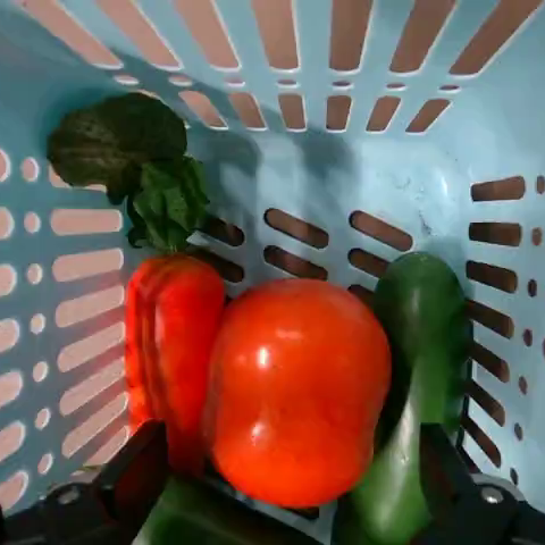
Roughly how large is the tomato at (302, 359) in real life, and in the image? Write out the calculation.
True span ≈ 8.1 cm
Opposite edges: (269, 502), (321, 281)
Span in the image = √((321 - 269)² + (502 - 281)²) = 227 px
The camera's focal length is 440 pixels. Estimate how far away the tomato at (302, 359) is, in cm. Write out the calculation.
Depth = focal length · true span / span in the image = 440 · 8.1 / 227 = 15.7 cm
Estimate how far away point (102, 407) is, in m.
0.182
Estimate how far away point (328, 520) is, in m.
0.206
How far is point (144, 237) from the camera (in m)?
0.200
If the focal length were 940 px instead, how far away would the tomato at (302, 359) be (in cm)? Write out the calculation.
Depth = focal length · true span / span in the image = 940 · 8.1 / 227 = 33.5 cm
